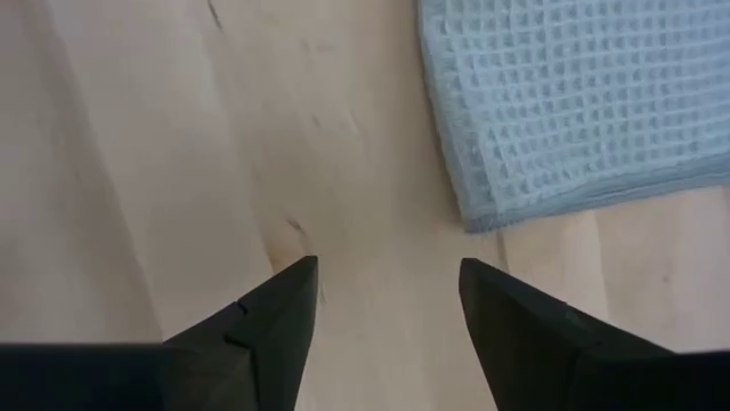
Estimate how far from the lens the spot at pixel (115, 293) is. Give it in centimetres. about 12.0 centimetres
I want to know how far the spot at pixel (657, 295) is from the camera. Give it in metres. about 0.169 metres
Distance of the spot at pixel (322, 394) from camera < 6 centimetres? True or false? false
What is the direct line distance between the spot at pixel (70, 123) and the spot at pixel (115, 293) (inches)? about 2.2 inches
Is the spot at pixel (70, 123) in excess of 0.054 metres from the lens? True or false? true
